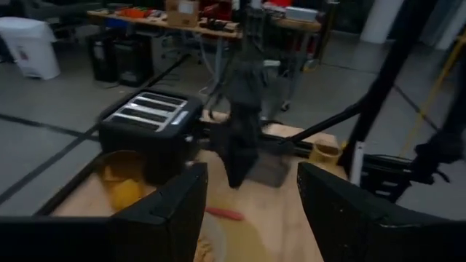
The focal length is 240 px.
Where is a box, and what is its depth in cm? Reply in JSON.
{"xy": [185, 20], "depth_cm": 273.1}
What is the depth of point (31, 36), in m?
2.597
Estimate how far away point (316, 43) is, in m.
4.463
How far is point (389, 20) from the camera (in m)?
5.100
